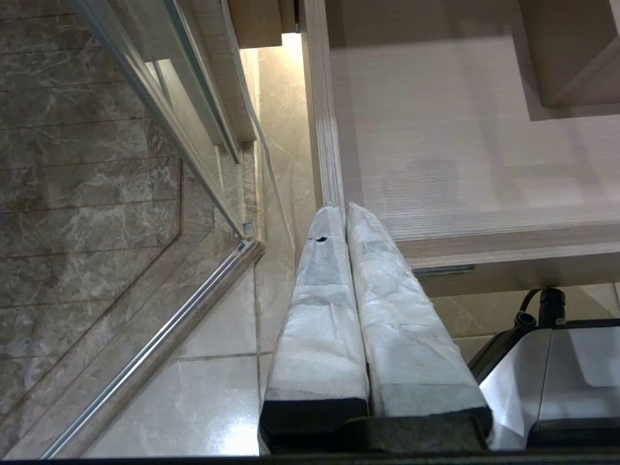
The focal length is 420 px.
depth to the surface at 190,359: 513mm
the surface at 119,378/the surface at 507,88 farther from lens: the surface at 119,378
camera depth of the surface at 492,196: 366mm
spatial distance the surface at 29,254 to the surface at 128,378: 215mm
distance camera to the surface at 29,254: 530mm
